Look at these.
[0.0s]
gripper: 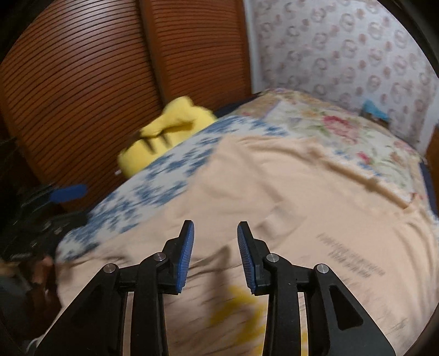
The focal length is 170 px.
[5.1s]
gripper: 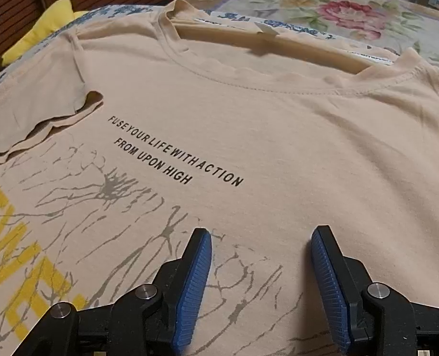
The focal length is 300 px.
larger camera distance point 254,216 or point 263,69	point 263,69
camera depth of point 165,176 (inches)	6.2
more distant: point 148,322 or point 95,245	point 95,245
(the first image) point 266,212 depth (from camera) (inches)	7.3
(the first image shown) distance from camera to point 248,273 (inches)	3.0
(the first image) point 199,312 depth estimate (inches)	4.7
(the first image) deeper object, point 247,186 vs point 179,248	point 247,186
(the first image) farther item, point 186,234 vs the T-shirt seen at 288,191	T-shirt seen at 288,191
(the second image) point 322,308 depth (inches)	4.1
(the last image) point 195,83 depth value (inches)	8.1
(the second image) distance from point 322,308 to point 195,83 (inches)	6.6
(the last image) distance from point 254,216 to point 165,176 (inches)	2.1
